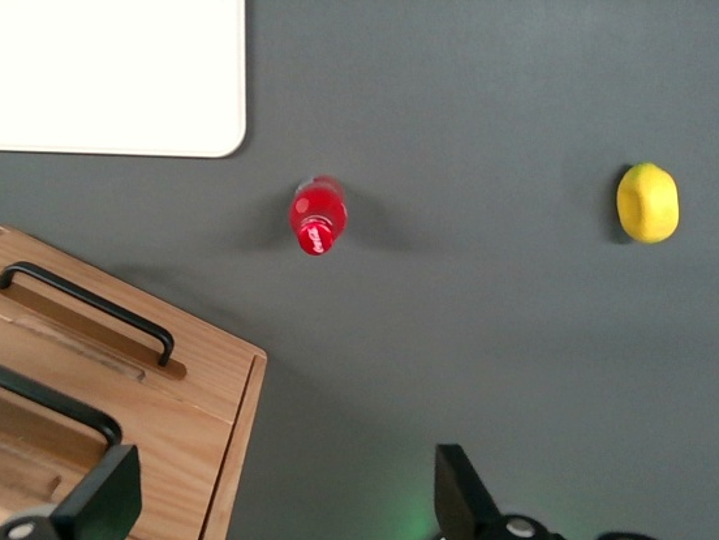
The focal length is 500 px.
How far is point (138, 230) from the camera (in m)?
0.563
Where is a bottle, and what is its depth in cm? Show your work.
Position in the image: (317, 209)
Edges: (289, 219), (345, 211)
Span in the image = √((345 - 289)² + (219 - 211)²) = 57 px
Real span ≈ 4.9 cm
Distance = focal length × real span / span in the image = 500 × 4.9 / 57 = 43.0 cm
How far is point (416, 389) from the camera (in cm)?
62.7
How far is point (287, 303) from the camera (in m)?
0.590
